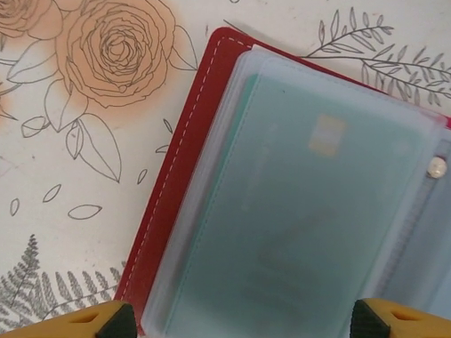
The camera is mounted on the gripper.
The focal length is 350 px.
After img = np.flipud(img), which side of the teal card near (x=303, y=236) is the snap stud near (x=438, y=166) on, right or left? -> right
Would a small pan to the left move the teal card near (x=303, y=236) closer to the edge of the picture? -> yes
